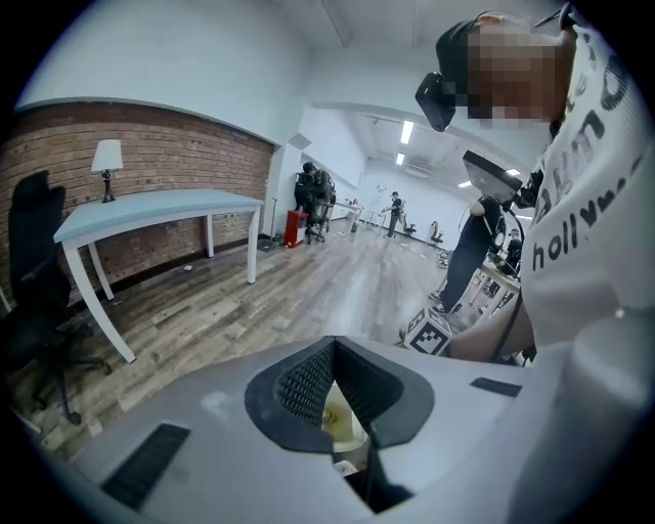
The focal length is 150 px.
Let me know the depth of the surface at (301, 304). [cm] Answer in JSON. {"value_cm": 131}
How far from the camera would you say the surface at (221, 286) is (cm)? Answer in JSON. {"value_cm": 120}
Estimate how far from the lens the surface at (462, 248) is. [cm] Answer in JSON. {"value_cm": 143}
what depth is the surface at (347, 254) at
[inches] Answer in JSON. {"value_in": 107}
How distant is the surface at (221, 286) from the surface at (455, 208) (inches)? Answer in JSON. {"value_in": 280}
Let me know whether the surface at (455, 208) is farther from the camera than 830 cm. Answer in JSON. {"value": false}
